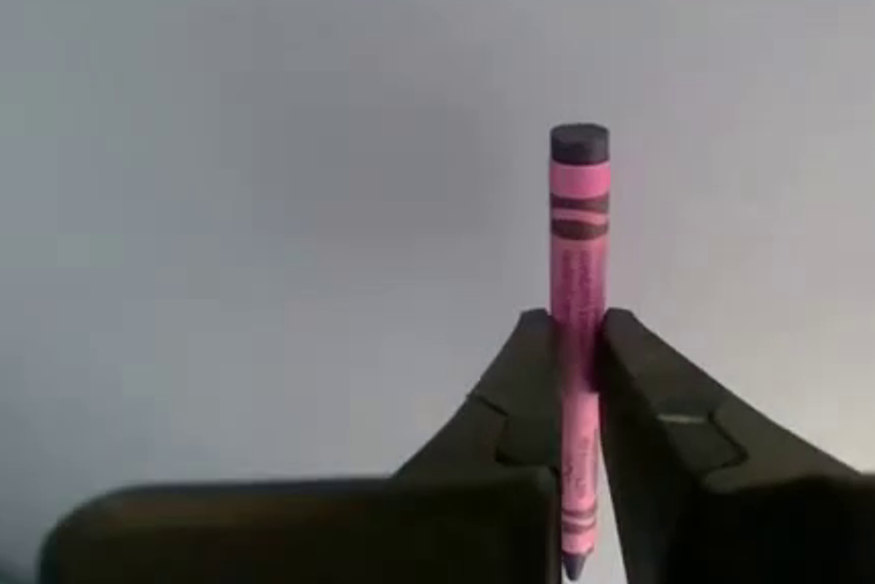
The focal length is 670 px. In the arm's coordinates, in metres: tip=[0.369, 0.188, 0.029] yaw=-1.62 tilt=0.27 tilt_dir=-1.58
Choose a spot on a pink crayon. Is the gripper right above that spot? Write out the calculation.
Pink crayon: at (576, 263)
Going straight down, the gripper lands at: (520, 274)
Error right in the image ≈ -0.003 m
Error up in the image ≈ 0.019 m
Image right, in the arm's axes = (cos(yaw), sin(yaw)) = (cos(-1.62), sin(-1.62)) = (-0.049, -0.999)
Image up, in the arm's axes = (-sin(yaw), cos(yaw)) = (0.999, -0.049)
Move = error right × image right + error up × image up = -0.003 × (-0.049, -0.999) + 0.019 × (0.999, -0.049) = (0.019, 0.002) m
Goal = tip + move = (0.369, 0.188) + (0.019, 0.002) = (0.388, 0.190) m
Length of the move = √(0.019² + 0.002²) = 0.019 m
Lined up (within 0.02 m)? 0.019 < 0.02, so yes
